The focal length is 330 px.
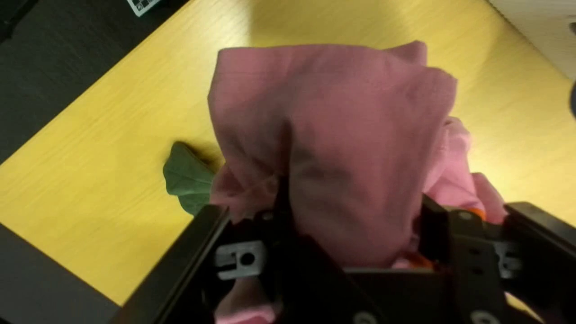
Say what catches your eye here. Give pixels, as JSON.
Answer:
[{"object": "pink shirt", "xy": [341, 112]}]

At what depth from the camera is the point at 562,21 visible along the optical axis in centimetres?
25.5

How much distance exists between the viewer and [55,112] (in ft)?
3.959

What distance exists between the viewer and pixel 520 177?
449mm

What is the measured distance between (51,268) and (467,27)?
1764 millimetres

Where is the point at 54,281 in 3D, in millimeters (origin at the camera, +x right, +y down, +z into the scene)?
(-1057, 537, 1493)

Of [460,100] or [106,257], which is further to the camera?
[106,257]

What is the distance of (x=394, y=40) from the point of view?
1.185ft

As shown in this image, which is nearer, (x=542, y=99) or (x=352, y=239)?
(x=352, y=239)

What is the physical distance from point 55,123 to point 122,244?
190 millimetres

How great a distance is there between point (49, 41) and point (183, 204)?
1042mm

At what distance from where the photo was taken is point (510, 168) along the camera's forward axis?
443 mm

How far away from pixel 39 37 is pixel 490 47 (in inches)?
51.07

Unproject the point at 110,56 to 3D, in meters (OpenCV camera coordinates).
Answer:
(-0.605, -0.362, 1.125)

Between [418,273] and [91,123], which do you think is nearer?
[418,273]

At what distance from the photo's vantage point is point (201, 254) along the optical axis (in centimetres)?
9.7

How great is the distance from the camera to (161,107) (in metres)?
0.386

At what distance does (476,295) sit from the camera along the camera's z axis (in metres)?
0.075
